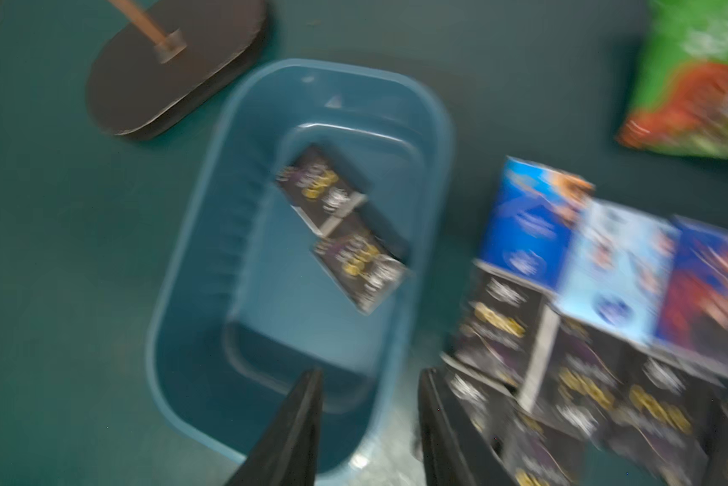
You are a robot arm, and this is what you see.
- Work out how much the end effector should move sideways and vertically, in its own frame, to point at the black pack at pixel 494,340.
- 92 mm to the right and 63 mm down
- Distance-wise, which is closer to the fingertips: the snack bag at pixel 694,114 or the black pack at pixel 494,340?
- the black pack
